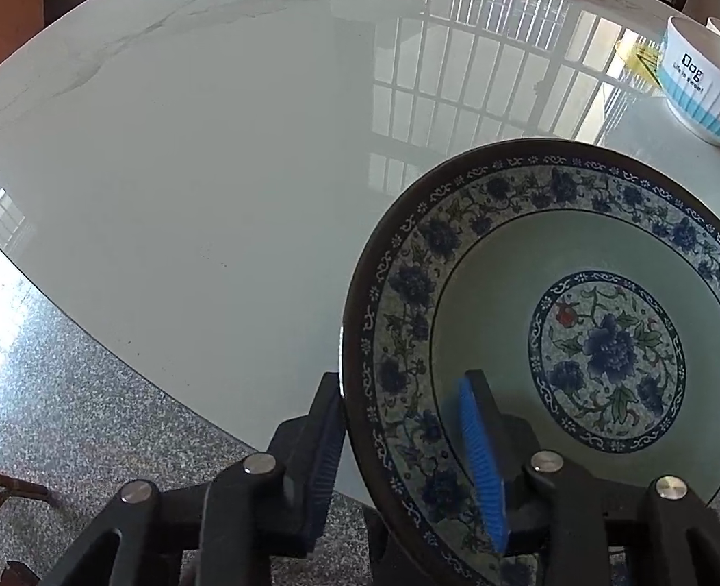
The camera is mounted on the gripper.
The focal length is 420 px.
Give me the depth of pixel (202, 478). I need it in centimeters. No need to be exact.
The depth is 74 centimeters.
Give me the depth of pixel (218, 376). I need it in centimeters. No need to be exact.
The depth is 14 centimeters.
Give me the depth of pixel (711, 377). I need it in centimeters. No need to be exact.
The depth is 13 centimeters.
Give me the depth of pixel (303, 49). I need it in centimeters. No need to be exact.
The depth is 23 centimeters.
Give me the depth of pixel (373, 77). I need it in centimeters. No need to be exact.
The depth is 22 centimeters.
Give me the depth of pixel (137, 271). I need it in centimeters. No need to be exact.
The depth is 15 centimeters.
